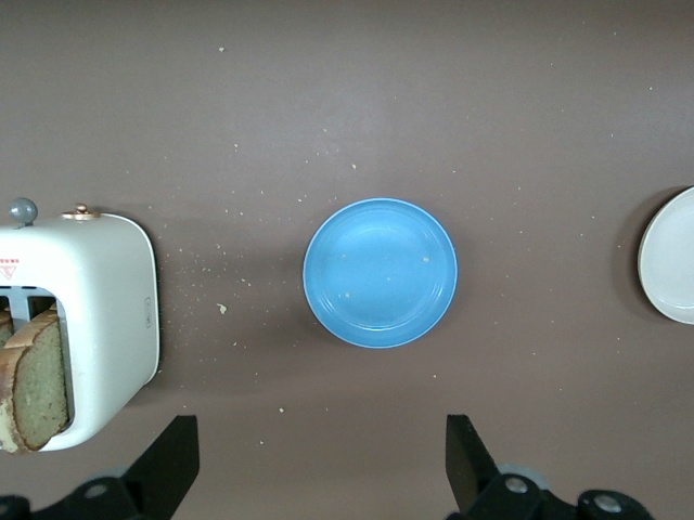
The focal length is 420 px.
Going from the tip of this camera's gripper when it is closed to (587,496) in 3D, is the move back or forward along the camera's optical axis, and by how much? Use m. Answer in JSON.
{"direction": "back", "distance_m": 0.066}

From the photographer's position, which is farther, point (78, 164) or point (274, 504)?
point (274, 504)

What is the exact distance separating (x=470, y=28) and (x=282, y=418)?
22.45 inches

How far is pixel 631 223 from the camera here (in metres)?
0.574

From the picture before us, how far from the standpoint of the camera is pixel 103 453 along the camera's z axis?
1.930 ft

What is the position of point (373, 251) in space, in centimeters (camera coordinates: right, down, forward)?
(3.0, -1.6, 55.1)

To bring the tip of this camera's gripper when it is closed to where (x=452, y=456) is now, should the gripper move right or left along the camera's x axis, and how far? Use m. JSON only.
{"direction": "right", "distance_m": 0.045}

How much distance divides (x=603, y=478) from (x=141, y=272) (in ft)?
2.411

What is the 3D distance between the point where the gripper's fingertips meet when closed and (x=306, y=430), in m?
0.475

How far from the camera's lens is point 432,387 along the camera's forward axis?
0.602 meters

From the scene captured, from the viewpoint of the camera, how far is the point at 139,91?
50.1 cm

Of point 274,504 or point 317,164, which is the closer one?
point 317,164

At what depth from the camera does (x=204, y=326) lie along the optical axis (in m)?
0.562

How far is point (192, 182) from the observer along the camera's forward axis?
0.525 meters

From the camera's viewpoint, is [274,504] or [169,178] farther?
[274,504]

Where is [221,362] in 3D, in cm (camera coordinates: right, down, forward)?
(-17.6, 13.4, 57.3)

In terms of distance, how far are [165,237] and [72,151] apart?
149 mm

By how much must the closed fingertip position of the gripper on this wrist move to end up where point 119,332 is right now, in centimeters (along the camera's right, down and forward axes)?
(-23.2, 0.9, 27.5)

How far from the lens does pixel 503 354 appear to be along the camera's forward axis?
599mm

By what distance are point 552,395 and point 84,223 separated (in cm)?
65.2

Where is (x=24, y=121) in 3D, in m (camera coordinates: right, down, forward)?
(-0.391, -0.171, 0.499)

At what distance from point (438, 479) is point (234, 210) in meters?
0.493

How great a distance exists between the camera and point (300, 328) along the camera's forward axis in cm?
57.2

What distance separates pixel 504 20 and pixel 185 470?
0.579 m

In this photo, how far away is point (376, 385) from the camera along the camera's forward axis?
1.953 feet
